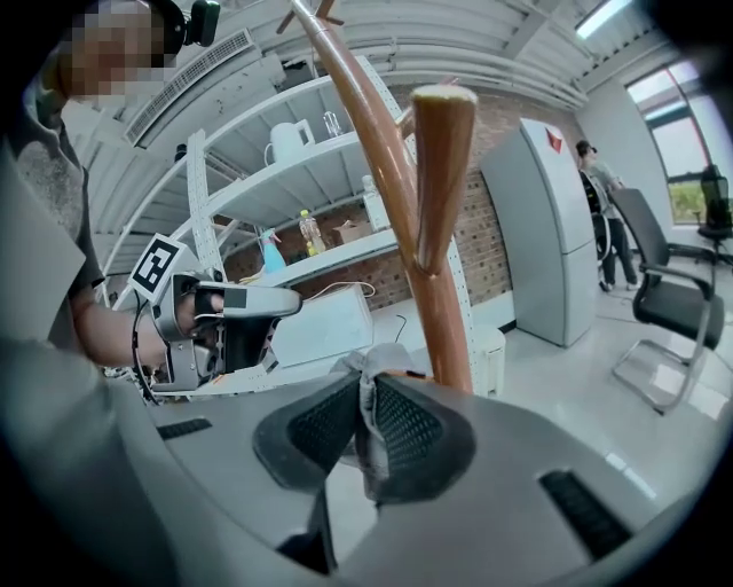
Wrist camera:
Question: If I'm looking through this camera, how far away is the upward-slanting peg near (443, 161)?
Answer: The camera depth at the upward-slanting peg near (443, 161) is 4.1 centimeters.

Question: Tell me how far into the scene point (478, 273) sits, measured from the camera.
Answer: Point (478, 273) is at a depth of 124.4 centimeters.

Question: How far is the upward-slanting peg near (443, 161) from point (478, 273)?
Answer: The real-world distance between the upward-slanting peg near (443, 161) and point (478, 273) is approximately 148.0 centimeters.

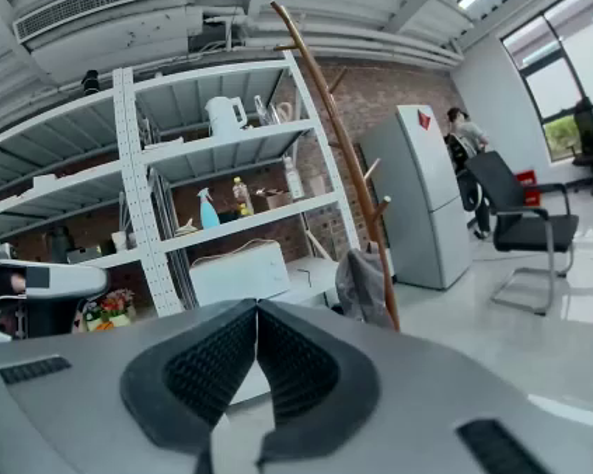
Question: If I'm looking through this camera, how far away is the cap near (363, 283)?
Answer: The camera depth at the cap near (363, 283) is 53.5 centimeters.

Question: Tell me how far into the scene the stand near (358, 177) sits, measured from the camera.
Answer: The stand near (358, 177) is at a depth of 55.4 centimeters.

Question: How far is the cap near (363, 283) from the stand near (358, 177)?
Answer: The real-world distance between the cap near (363, 283) and the stand near (358, 177) is approximately 27.5 centimeters.

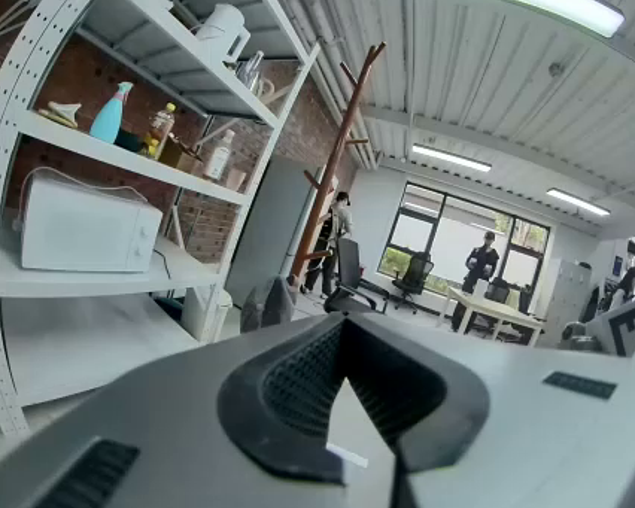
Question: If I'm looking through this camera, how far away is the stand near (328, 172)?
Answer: The camera depth at the stand near (328, 172) is 63.7 centimeters.

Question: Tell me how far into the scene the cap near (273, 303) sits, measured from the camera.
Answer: The cap near (273, 303) is at a depth of 60.0 centimeters.

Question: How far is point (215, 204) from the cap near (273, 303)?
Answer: The real-world distance between point (215, 204) and the cap near (273, 303) is approximately 139.0 centimeters.

